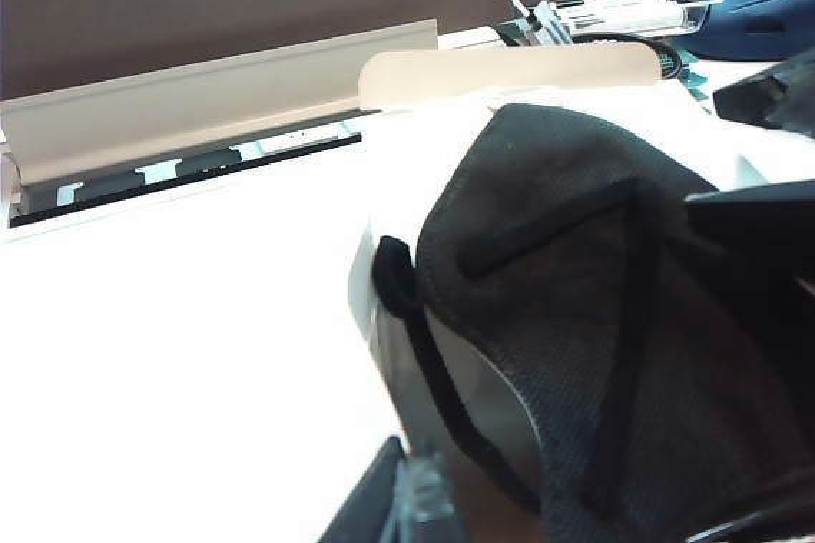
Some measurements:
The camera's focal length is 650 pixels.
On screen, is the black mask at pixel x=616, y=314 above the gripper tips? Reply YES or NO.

YES.

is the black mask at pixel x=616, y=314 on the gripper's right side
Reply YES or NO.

YES.

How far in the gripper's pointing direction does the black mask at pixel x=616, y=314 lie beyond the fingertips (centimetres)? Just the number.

5.4

